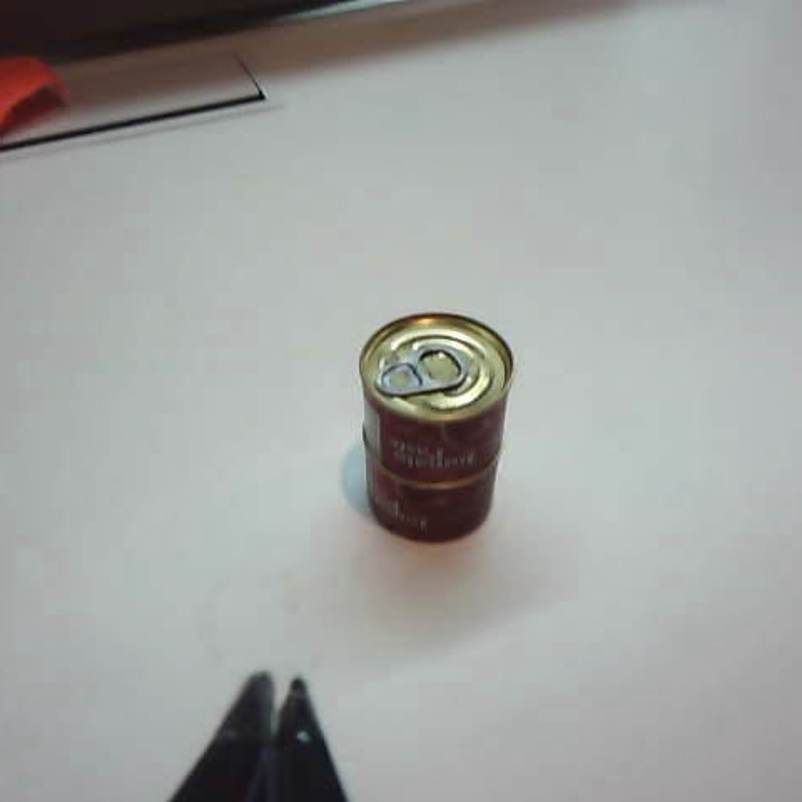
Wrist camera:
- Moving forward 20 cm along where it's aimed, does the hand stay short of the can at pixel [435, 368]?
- no
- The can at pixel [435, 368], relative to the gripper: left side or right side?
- right
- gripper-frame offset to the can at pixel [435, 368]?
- right 3.7 cm; down 3.7 cm; forward 17.1 cm
